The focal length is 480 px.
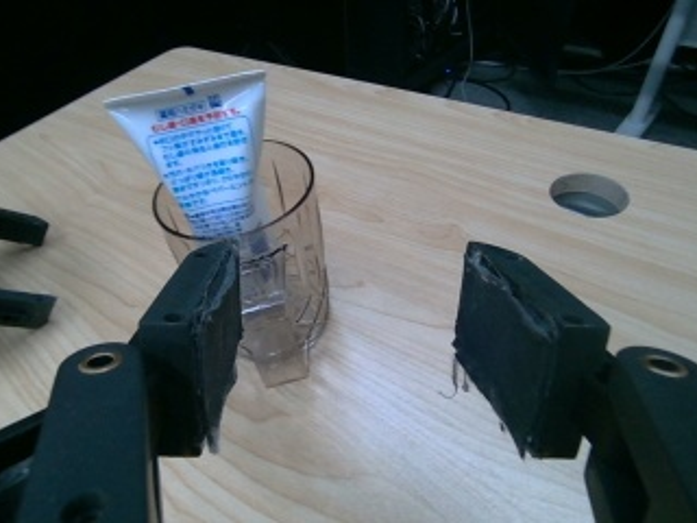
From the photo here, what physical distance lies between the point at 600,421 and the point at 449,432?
0.170 m

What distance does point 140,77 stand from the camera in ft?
1.854

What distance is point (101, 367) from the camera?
6.5 cm

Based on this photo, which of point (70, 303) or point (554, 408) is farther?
point (70, 303)

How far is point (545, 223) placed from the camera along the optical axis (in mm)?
326

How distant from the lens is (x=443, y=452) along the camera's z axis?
225 millimetres

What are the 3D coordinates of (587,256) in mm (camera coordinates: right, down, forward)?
(147, -3, 304)

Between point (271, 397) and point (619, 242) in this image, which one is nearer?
point (271, 397)

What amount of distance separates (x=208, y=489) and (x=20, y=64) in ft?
2.523

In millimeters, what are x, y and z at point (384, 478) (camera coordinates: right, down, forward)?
(16, 100, 219)

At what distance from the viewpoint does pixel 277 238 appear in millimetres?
203

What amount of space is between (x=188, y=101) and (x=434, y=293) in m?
0.180

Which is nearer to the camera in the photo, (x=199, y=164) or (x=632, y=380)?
(x=632, y=380)

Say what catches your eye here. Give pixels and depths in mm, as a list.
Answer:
- tube (201, 149): 186 mm
- mug (273, 280): 196 mm

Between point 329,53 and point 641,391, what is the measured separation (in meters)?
1.436

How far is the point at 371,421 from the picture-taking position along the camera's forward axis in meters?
0.238

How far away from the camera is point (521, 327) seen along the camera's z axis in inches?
3.21

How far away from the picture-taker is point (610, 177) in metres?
0.353
